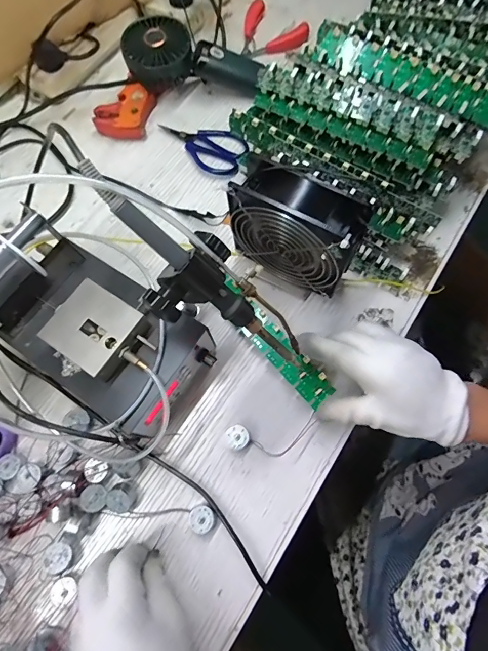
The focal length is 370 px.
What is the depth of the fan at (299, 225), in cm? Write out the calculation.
Opposite edges: (226, 192), (356, 251)
True size parallel to the image plane ≈ 13.6 cm
Apparent size = √((356 - 226)² + (251 - 192)²) = 143 px
Distance from the camera = focal length · true size / apparent size = 370 · 13.6 / 143 = 35.2 cm
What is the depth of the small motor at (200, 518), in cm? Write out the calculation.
Opposite edges: (202, 503), (202, 536)
True size parallel to the image plane ≈ 2.9 cm
Apparent size = 536 - 503 = 33 px
Distance from the camera = focal length · true size / apparent size = 370 · 2.9 / 33 = 32.5 cm
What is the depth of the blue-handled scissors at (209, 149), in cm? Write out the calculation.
Opposite edges: (159, 125), (249, 151)
True size parallel to the image plane ≈ 12.3 cm
Apparent size = √((249 - 159)² + (151 - 125)²) = 94 px
Distance from the camera = focal length · true size / apparent size = 370 · 12.3 / 94 = 48.4 cm
